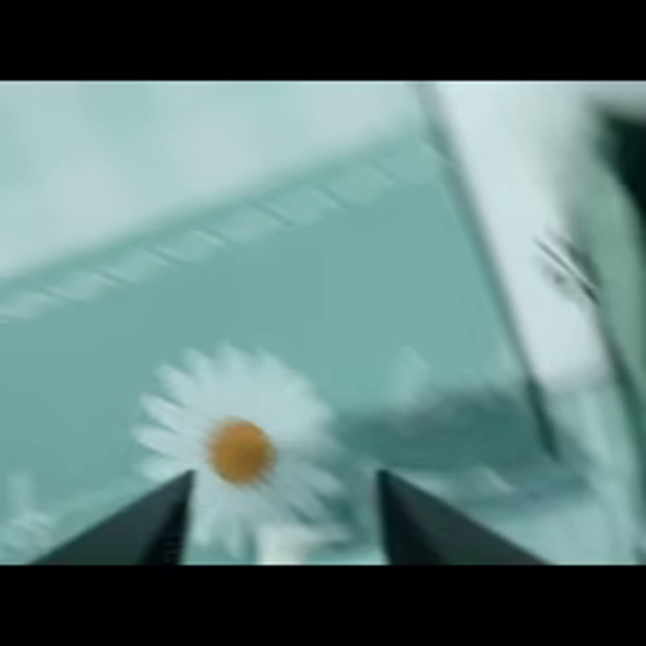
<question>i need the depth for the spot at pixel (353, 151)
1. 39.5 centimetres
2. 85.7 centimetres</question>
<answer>1.</answer>
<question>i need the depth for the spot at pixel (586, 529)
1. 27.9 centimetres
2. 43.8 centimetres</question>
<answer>2.</answer>
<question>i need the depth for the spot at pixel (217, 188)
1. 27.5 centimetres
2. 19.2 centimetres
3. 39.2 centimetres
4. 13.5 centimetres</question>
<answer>3.</answer>
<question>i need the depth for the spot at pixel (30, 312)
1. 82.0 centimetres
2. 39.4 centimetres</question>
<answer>2.</answer>
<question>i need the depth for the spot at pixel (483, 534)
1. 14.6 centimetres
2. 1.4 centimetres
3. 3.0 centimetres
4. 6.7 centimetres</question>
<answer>1.</answer>
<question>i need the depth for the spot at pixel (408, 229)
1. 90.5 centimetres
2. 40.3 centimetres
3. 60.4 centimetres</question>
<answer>2.</answer>
